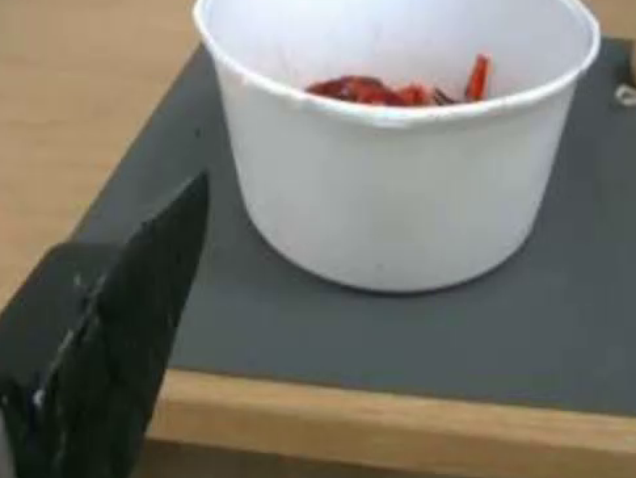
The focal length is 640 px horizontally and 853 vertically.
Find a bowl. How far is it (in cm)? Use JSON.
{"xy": [390, 131], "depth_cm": 28.1}
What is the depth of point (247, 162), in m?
0.34
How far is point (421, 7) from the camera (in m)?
0.47
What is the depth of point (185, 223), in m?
0.12
